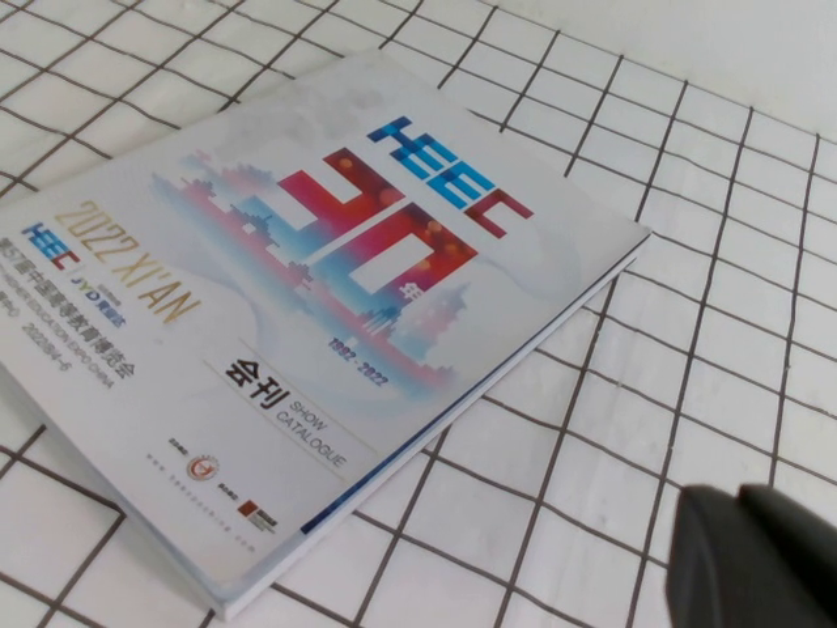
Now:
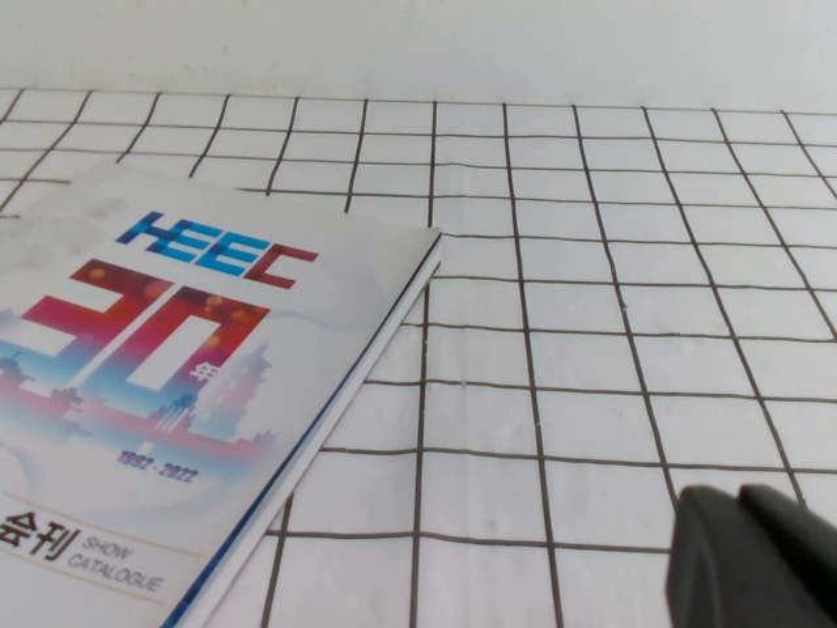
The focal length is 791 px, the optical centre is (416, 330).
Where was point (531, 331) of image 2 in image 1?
[695, 357]
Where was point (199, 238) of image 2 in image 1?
[436, 158]
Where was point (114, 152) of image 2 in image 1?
[380, 34]
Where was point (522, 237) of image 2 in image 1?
[719, 259]
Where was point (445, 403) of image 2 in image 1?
[597, 396]
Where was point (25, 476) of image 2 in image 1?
[257, 331]
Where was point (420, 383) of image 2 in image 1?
[581, 369]
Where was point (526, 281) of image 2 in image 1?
[707, 306]
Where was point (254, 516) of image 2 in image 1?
[421, 437]
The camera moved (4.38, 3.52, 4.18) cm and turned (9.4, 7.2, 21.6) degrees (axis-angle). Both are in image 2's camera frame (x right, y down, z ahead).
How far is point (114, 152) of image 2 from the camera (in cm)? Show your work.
Same point in image 1: (380, 34)
Lens distortion: small
Corrected for the turn = (380, 34) rotated by (-9.4, -7.2, -21.6) degrees = (204, 218)
Parallax in x = 204 − 114 = 90 px
Pixels from centre = 204 − 416 = -212 px
Depth = (focal length × move right − pixels from centre × move ahead) ÷ parallax = (791 × 4.38 − (-212) × 4.18) ÷ 90 = (3464.58 − (-886.16)) ÷ 90 = 4350.74 ÷ 90 = 48.3 cm
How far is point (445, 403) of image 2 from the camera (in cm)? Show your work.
Same point in image 1: (597, 396)
Lens distortion: small
Corrected for the turn = (597, 396) rotated by (-9.4, -7.2, -21.6) degrees = (535, 470)
Parallax in x = 535 − 445 = 90 px
Pixels from centre = 535 − 416 = 119 px
Depth = (focal length × move right − pixels from centre × move ahead) ÷ parallax = (791 × 4.38 − 119 × 4.18) ÷ 90 = (3464.58 − 497.42) ÷ 90 = 2967.16 ÷ 90 = 33.0 cm
